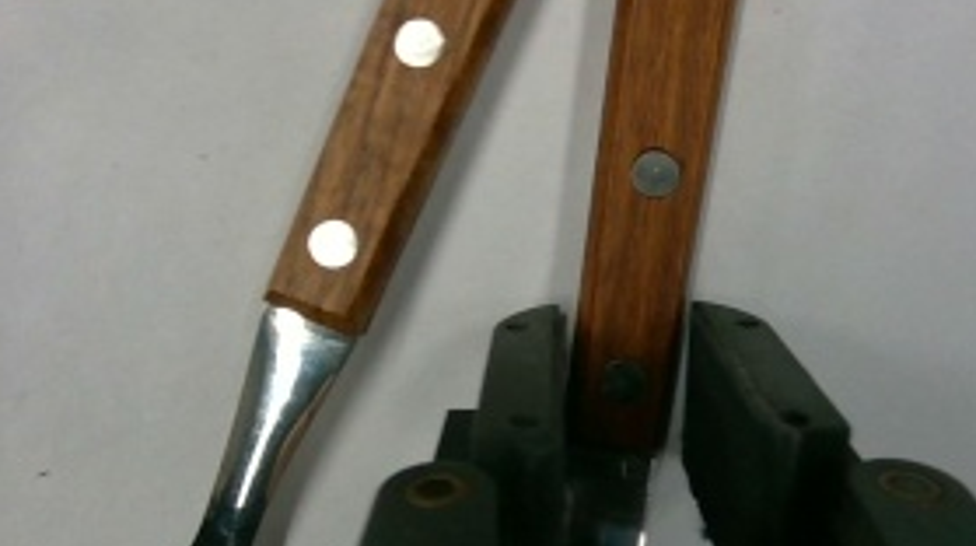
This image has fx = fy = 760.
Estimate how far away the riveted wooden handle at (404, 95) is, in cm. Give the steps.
True span ≈ 1.4 cm
Edge pixels: (355, 73), (457, 119)
Span in pixels = √((457 - 355)² + (119 - 73)²) = 112 px
Distance from the camera = focal length × true span / span in pixels = 760 × 1.4 / 112 = 9.5 cm
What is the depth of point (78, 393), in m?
0.109
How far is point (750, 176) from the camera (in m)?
0.104
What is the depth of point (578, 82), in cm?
10.3
